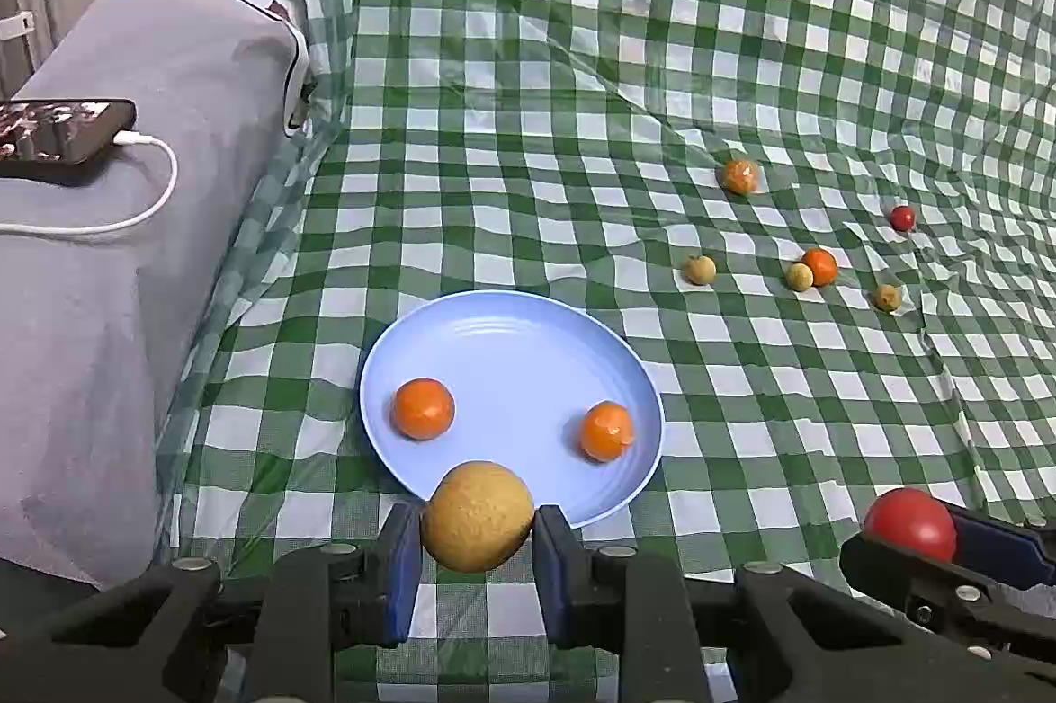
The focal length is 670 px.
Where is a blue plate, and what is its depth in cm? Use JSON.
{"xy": [499, 334], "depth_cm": 48.6}
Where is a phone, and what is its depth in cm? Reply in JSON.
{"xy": [22, 141], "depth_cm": 31.3}
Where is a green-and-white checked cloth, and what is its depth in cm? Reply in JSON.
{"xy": [679, 56], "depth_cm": 70.6}
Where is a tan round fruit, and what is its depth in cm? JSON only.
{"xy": [478, 516], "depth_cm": 13.5}
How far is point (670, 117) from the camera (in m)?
0.72
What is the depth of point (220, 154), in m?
0.44
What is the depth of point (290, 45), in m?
0.56
